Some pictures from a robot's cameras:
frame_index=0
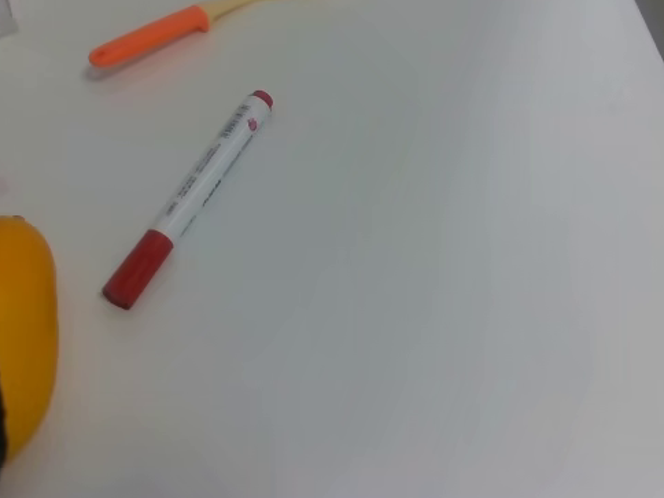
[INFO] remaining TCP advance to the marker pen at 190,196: 286 millimeters
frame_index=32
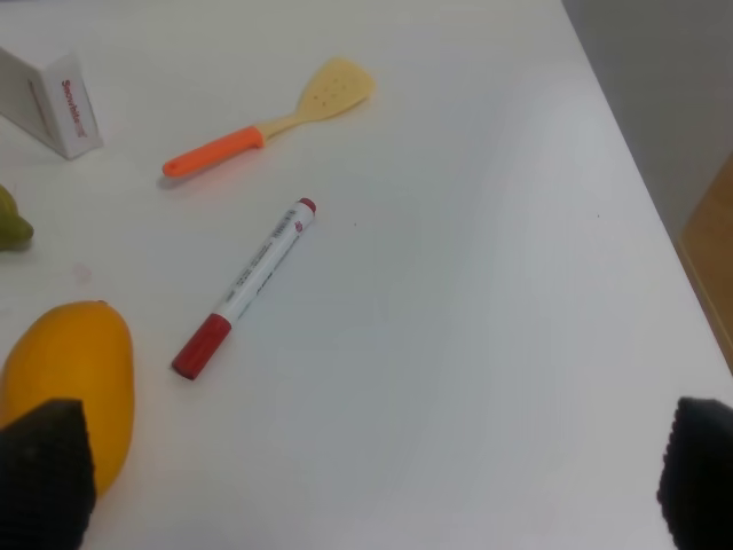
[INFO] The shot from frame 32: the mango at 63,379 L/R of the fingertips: left
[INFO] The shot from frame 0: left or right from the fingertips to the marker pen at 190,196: left
